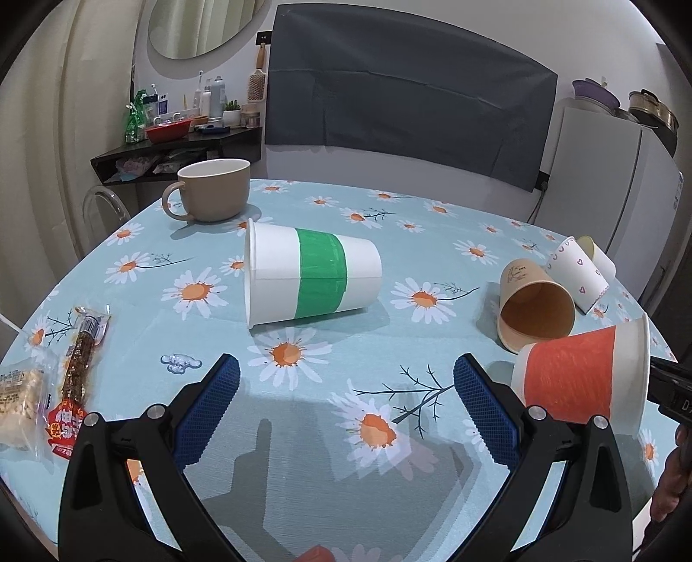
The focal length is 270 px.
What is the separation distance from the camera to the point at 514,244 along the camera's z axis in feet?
1.293

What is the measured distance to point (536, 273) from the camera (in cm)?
18.2

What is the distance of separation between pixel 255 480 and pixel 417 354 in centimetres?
13.6

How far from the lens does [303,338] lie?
0.603 feet

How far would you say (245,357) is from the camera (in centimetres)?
16.3

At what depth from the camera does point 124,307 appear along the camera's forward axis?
0.173 metres

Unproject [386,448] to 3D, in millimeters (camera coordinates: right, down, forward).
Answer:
(22, 91, 125)

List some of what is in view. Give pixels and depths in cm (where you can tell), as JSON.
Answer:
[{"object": "green band", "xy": [312, 277]}, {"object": "floral tablecloth", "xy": [303, 454], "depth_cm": 11.8}, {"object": "tan mug", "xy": [214, 190], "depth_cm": 27.6}]

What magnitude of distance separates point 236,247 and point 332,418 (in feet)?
0.684

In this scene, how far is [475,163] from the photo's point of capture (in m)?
0.905

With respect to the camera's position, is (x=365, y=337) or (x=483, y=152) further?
(x=483, y=152)

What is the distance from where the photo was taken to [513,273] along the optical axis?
21.1 cm

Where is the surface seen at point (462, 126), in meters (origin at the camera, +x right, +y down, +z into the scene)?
(0.450, -0.595, 0.823)

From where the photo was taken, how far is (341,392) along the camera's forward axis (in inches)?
6.04

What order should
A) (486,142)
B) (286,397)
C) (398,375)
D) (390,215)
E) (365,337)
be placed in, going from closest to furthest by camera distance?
(286,397) → (398,375) → (365,337) → (390,215) → (486,142)

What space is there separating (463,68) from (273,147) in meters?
0.808

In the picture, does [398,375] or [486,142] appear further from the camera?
[486,142]

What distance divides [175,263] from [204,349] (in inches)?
4.91
